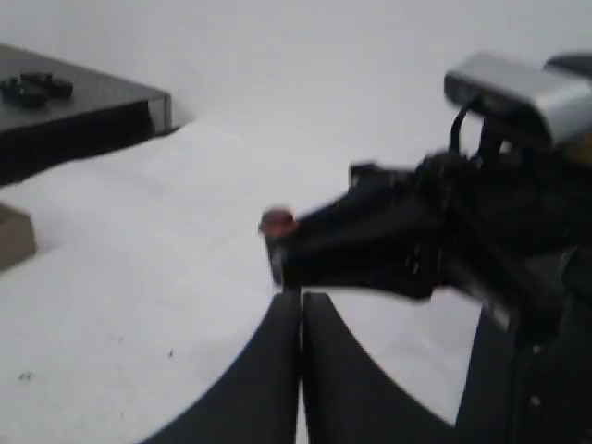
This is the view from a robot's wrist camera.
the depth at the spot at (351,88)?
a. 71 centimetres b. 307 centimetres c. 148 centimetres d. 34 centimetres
a

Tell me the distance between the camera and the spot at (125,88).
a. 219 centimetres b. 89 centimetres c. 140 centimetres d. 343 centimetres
b

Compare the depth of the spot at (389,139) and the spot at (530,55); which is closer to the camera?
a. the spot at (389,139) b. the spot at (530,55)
b

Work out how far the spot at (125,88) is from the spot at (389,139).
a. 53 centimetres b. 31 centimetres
a

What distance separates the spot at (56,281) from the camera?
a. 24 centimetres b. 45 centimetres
b

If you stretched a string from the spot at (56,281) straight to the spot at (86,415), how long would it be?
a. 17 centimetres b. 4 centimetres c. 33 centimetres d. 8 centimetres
a

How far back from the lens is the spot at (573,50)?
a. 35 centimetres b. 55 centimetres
b

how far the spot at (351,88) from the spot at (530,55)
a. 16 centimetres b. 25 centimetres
b

